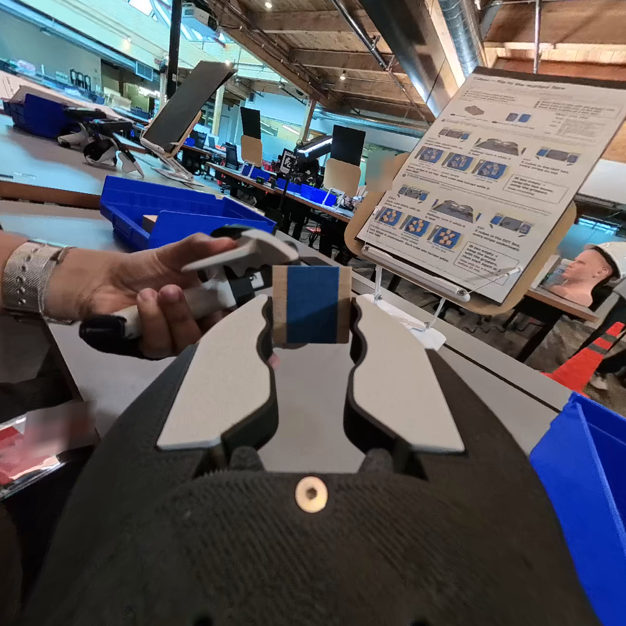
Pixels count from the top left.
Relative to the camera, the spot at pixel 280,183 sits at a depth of 274.5 cm.
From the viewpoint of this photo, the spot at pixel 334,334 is 13.1 cm away.
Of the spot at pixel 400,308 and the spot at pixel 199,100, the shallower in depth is the spot at pixel 400,308.
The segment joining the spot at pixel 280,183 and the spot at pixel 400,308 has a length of 249.8 cm.
